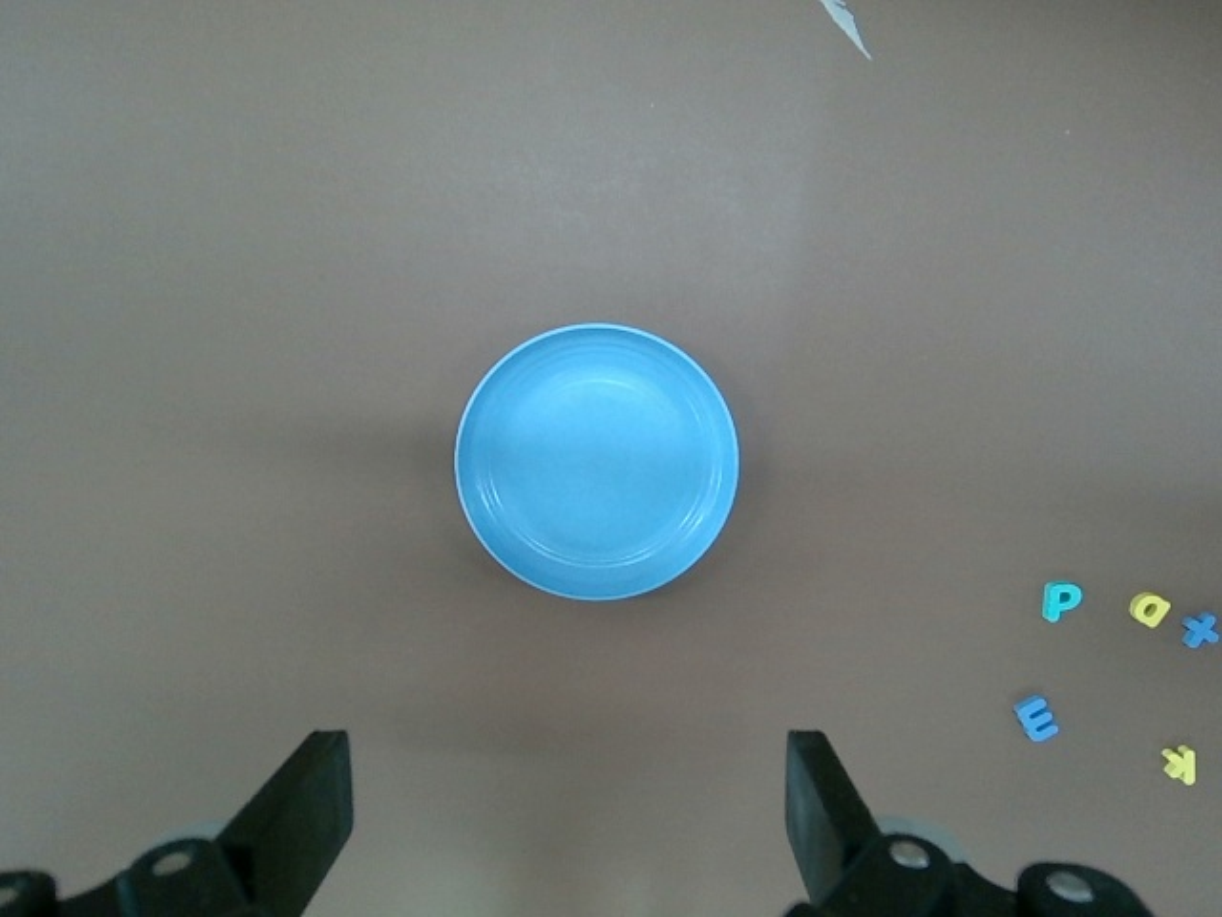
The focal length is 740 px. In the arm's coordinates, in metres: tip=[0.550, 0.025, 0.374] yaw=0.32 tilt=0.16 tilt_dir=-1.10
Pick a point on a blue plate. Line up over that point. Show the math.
Blue plate: at (594, 463)
Going straight down, the gripper lands at: (589, 424)
Offset right in the picture ≈ 0.003 m
Offset up in the picture ≈ -0.028 m
Picture right, in the arm's axes = (cos(yaw), sin(yaw)) = (cos(0.32), sin(0.32)) = (0.949, 0.315)
Picture up, in the arm's axes = (-sin(yaw), cos(yaw)) = (-0.315, 0.949)
Move = offset right · picture right + offset up · picture up = 0.003 · (0.949, 0.315) + (-0.028) · (-0.315, 0.949) = (0.012, -0.026) m
Goal = tip + move = (0.550, 0.025) + (0.012, -0.026) = (0.562, -0.001) m
Length of the move = √(0.012² + (-0.026)²) = 0.029 m
Lined up already (within 0.02 m)? 0.029 ≥ 0.02, so no
